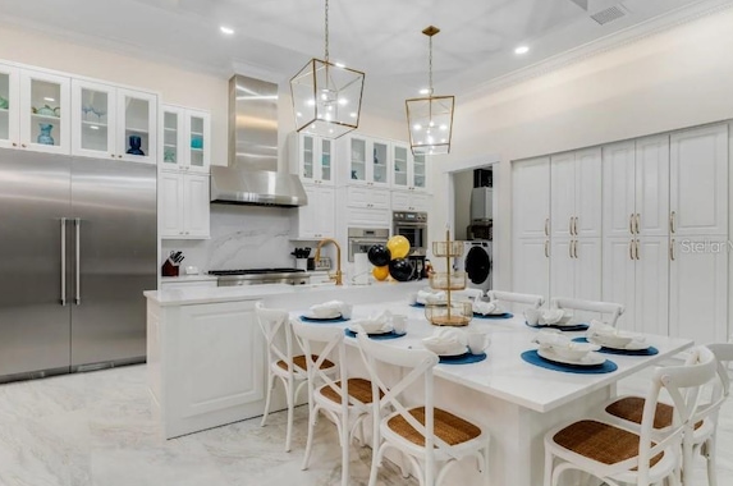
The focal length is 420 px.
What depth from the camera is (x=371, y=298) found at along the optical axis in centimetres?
331

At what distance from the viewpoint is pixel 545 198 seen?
16.6 ft

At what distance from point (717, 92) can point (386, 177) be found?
3.59 meters

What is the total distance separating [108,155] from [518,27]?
3.98 meters

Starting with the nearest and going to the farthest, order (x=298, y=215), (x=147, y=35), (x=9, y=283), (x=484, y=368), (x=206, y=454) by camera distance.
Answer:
(x=484, y=368), (x=206, y=454), (x=9, y=283), (x=147, y=35), (x=298, y=215)

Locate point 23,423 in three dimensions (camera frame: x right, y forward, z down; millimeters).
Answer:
(-2239, 2628, 1182)

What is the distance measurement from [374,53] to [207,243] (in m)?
2.84

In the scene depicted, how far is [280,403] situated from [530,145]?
4.12 metres

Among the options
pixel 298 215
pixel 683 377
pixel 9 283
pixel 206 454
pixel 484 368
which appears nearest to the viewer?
pixel 683 377

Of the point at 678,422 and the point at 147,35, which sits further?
the point at 147,35

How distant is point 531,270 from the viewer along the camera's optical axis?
517 centimetres

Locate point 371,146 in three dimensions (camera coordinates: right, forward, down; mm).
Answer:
(64, 5875, -1355)

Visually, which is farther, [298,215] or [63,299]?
[298,215]

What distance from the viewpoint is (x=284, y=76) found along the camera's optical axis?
16.6ft

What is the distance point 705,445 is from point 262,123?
4755 mm

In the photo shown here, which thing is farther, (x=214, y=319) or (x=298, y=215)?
(x=298, y=215)

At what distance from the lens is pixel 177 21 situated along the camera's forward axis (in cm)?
382

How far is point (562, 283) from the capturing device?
487 cm

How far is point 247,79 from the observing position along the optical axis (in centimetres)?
487

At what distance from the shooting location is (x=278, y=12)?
11.7ft

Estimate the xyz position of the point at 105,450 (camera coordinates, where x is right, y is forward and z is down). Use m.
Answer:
(-1.48, 2.30, 1.18)

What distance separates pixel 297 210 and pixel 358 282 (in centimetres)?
216

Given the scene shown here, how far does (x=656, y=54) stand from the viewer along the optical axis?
4066 millimetres
